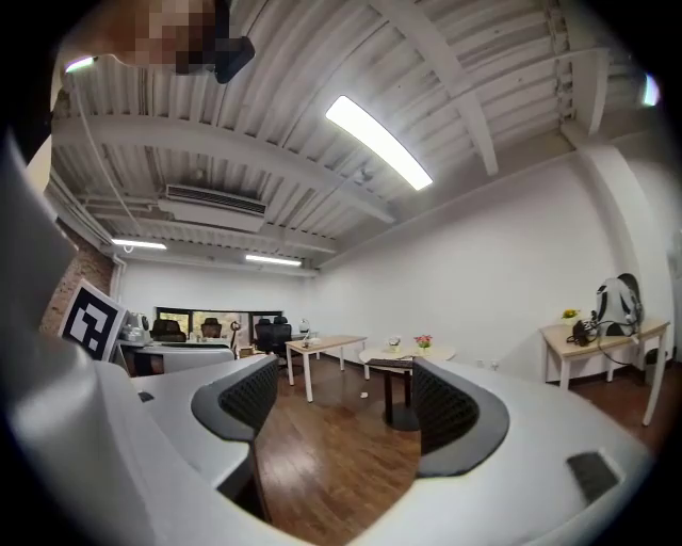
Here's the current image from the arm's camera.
the round table seen at (438, 353) z-depth = 1.3 m
the point at (274, 235) z-depth = 3.0 m
the point at (391, 356) z-depth = 1.4 m
the point at (249, 316) z-depth = 4.1 m
